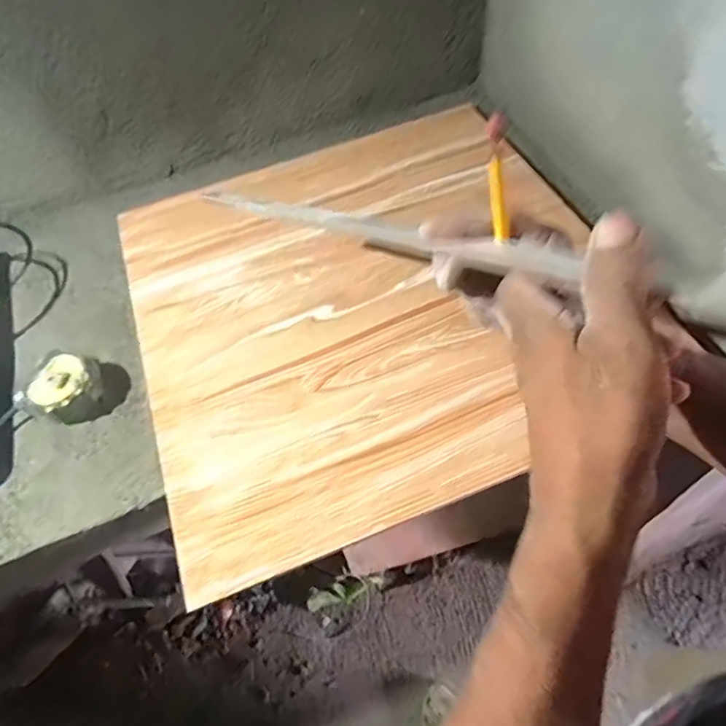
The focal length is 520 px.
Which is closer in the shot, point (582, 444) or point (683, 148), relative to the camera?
point (582, 444)

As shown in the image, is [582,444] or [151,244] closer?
[582,444]

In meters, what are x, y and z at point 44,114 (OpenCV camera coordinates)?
(-0.453, -0.354, 0.746)

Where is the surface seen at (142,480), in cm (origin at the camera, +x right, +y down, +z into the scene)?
(-24.6, 13.2, 58.5)

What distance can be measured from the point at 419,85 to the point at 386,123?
0.272ft

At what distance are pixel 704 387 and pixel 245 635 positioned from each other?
51.39 inches

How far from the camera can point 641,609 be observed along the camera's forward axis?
1273 millimetres

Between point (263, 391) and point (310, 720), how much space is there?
99.7 cm

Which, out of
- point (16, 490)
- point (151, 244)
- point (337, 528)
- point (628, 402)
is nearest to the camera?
point (628, 402)

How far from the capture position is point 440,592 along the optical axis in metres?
1.34

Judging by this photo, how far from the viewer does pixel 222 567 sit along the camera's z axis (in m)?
0.51

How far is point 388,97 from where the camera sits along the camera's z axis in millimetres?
916

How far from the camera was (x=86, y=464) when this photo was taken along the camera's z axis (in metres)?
0.60

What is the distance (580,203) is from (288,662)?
47.73 inches

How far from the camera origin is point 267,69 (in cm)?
82.2

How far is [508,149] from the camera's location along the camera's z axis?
0.83m

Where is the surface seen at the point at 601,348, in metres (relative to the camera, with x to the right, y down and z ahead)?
(0.098, -0.006, 0.215)

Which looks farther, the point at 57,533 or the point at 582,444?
the point at 57,533

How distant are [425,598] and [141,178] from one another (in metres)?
1.15

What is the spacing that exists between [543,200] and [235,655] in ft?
4.12

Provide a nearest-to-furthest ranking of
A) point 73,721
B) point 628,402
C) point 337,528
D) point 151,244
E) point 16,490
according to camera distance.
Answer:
point 628,402 < point 337,528 < point 16,490 < point 151,244 < point 73,721

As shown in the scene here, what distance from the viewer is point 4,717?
1.26m

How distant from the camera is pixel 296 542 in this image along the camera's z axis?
0.52 m
